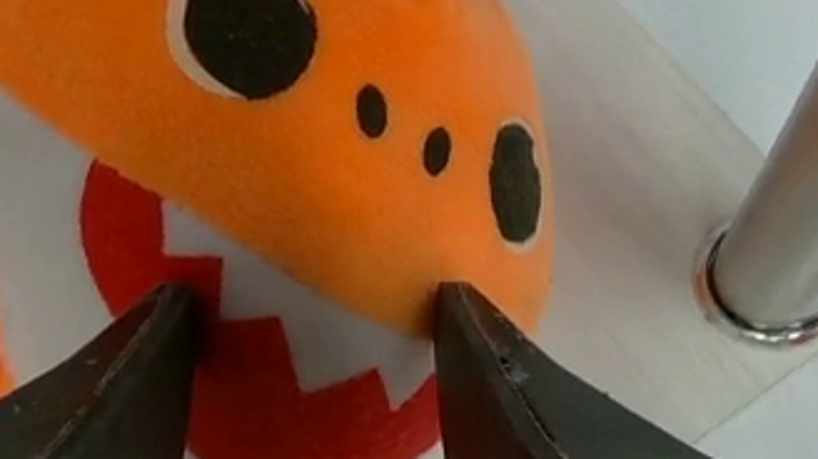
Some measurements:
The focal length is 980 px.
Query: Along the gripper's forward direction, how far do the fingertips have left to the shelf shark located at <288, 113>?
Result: 14 mm along the approach axis.
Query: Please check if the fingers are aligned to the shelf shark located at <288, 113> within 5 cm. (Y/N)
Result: Y
